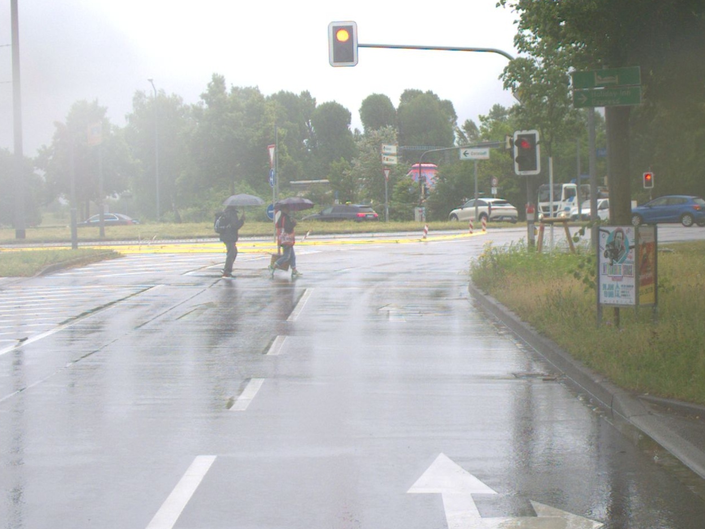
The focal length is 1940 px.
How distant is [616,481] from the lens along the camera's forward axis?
2143cm

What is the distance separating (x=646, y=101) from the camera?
21.3 meters

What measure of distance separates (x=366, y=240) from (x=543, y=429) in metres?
21.0

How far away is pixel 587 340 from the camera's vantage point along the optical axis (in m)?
20.3

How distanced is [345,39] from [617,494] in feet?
74.9

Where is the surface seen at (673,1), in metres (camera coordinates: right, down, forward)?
(3.84, -3.13, 23.19)

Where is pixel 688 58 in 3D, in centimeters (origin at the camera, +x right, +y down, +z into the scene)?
(398, -243, 2292)

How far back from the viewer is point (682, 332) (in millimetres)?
18345

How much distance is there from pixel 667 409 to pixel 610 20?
861 cm

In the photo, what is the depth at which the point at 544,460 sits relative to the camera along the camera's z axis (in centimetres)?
4288

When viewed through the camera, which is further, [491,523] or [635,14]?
[635,14]

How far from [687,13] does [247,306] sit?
775 inches

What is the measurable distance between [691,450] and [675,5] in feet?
36.5

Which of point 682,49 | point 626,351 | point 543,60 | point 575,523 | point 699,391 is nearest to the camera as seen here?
point 575,523

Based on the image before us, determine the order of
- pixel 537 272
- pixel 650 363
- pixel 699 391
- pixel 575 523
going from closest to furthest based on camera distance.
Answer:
1. pixel 575 523
2. pixel 699 391
3. pixel 650 363
4. pixel 537 272

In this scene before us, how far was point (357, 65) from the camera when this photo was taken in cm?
4302

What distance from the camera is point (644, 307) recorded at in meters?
21.3

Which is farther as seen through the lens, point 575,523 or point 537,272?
point 537,272

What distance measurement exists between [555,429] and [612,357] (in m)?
24.7

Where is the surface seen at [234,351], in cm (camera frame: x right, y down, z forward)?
(-252, 184, 4137)

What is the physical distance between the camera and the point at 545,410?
4283 centimetres

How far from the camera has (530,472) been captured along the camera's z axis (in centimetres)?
4302

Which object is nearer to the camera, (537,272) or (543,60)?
(537,272)
